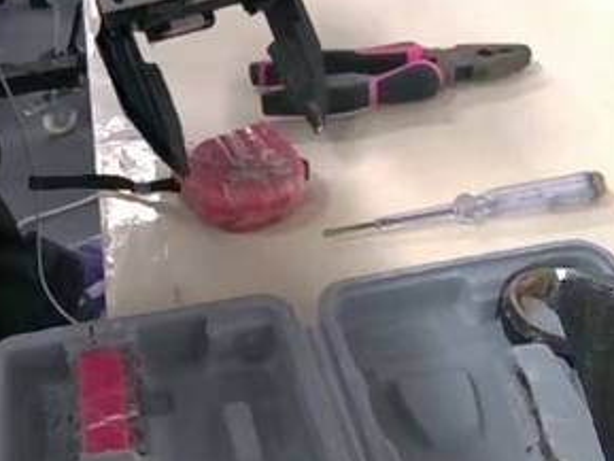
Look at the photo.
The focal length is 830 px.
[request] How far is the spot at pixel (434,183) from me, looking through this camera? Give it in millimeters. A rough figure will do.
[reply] About 418 mm.
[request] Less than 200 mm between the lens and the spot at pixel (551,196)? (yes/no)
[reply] No
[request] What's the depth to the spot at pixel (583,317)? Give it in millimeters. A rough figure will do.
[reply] It's 101 mm away.
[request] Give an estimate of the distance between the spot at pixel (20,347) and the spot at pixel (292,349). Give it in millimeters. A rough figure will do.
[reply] My estimate is 98 mm.
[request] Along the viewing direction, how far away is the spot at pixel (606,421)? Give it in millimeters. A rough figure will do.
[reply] It's 96 mm away.
